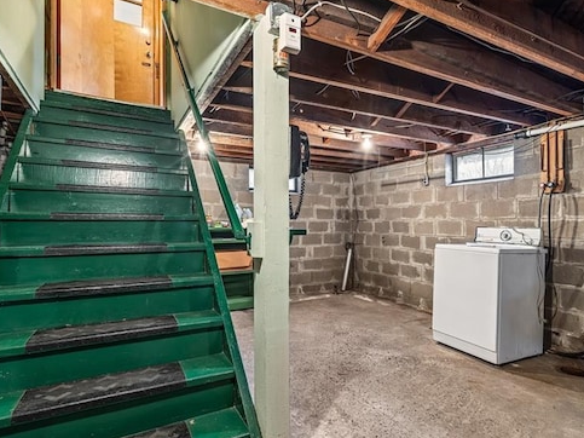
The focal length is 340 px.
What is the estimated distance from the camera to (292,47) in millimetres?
1417

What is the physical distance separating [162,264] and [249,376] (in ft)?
3.96

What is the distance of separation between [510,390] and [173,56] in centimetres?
421

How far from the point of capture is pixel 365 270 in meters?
5.54

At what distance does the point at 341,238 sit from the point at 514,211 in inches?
113

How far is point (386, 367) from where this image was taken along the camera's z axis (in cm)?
271

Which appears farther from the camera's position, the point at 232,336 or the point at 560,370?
the point at 560,370

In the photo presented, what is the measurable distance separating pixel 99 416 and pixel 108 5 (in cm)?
471

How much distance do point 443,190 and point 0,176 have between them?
4.15 m

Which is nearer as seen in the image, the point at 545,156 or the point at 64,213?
the point at 64,213

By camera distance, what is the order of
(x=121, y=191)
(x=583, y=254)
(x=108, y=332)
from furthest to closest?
1. (x=583, y=254)
2. (x=121, y=191)
3. (x=108, y=332)

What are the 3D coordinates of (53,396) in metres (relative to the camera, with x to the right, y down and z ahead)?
(-0.85, 0.64, 1.33)

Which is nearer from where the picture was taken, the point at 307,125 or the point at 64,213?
the point at 64,213

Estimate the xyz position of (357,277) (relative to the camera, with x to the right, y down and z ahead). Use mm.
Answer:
(1130, 992, 5727)

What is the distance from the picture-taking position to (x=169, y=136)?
116 inches

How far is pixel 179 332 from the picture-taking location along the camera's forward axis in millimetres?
1603

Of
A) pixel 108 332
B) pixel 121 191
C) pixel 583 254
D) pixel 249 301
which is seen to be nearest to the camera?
pixel 108 332

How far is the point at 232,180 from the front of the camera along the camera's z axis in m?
5.03

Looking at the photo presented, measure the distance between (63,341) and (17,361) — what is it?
151 mm

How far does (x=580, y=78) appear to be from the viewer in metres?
2.04

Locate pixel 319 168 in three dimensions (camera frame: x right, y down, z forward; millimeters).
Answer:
(475, -817, 5511)

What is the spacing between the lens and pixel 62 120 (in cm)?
264

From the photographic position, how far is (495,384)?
2374 millimetres
